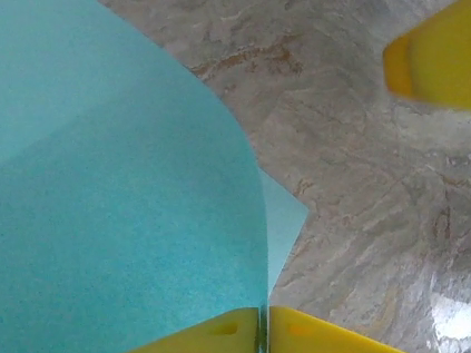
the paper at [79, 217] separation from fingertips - 5.6 centimeters.
